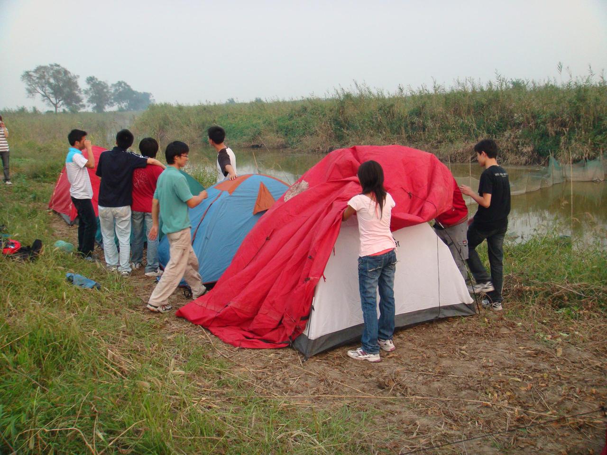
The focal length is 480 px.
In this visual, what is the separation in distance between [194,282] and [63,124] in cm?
2344

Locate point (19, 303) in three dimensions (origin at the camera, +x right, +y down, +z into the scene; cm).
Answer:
(-229, 61, 388)

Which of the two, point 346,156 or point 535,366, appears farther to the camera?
point 346,156

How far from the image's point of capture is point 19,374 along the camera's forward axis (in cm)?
292

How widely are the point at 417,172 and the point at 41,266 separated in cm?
373

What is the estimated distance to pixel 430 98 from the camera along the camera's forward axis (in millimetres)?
17719

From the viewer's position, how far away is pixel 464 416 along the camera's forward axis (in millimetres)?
3150

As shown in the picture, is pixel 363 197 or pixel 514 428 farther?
pixel 363 197

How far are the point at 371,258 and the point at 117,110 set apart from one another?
6888 centimetres

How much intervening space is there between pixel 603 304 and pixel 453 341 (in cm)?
169

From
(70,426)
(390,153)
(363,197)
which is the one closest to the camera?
(70,426)

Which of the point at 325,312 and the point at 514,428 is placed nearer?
the point at 514,428

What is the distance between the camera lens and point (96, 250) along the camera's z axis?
22.3 feet

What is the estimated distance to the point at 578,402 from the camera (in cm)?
332

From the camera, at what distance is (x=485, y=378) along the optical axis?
3.63 metres

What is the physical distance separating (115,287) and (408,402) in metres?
3.21

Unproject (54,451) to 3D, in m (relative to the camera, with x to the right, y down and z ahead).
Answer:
(-1.28, 1.15, 2.47)

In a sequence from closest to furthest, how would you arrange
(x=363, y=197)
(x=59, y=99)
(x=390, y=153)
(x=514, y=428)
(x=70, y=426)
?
(x=70, y=426) < (x=514, y=428) < (x=363, y=197) < (x=390, y=153) < (x=59, y=99)

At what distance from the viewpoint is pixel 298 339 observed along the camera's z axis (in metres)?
4.10

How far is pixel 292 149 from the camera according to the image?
21922 mm

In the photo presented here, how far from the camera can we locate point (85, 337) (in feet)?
11.4

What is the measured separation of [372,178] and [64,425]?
258 cm

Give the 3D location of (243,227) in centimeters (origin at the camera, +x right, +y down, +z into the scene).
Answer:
(-72, 0, 571)
